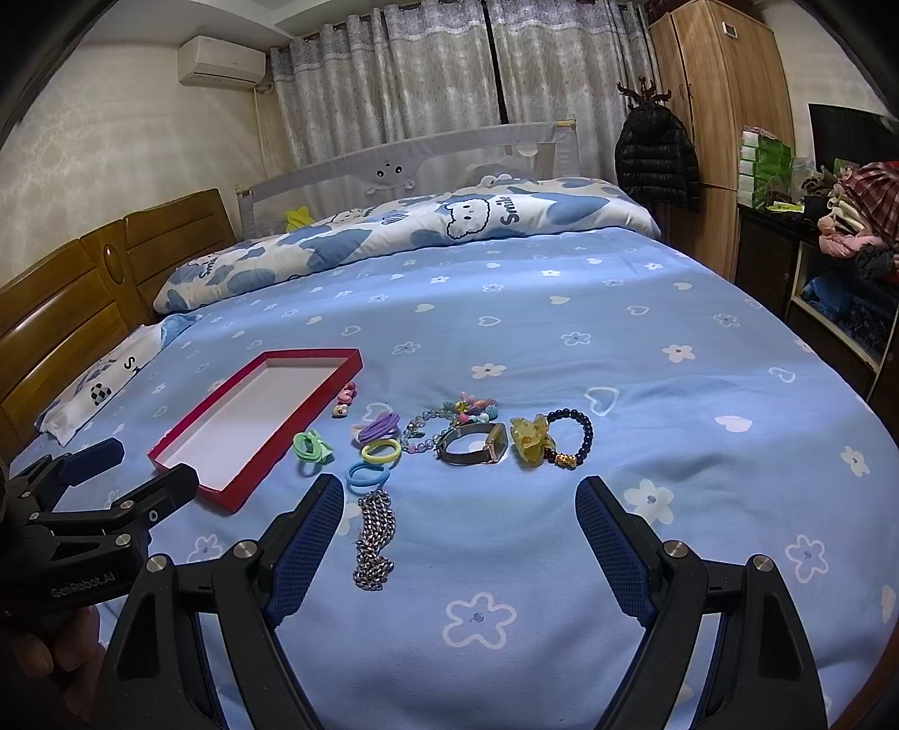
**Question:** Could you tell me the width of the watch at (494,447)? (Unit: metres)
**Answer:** 0.064 metres

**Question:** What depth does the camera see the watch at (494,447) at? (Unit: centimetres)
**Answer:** 28.9 centimetres

